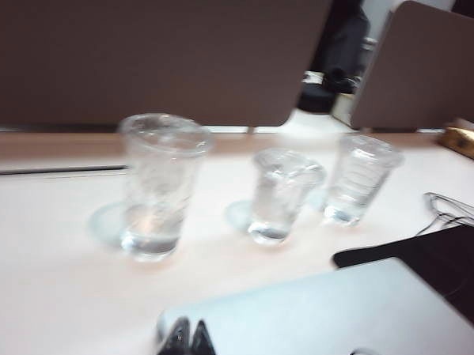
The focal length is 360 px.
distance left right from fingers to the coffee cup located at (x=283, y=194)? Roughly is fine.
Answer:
right 0.08 m
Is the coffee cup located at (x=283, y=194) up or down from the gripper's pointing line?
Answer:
down
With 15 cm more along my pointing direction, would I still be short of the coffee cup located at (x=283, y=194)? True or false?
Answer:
true
